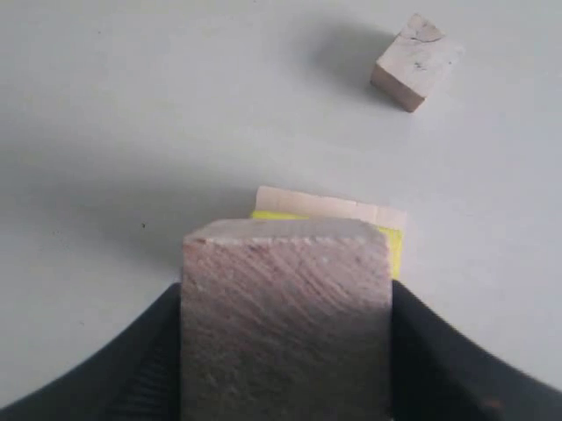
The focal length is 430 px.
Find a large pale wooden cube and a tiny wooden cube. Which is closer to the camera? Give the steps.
Large pale wooden cube: pixel (287, 300), depth ≈ 9.3 cm
Tiny wooden cube: pixel (420, 57), depth ≈ 27.2 cm
Comparison: 9.3 < 27.2
Closer: large pale wooden cube
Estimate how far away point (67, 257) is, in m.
0.330
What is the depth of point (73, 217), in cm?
33.1
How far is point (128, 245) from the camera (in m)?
0.325
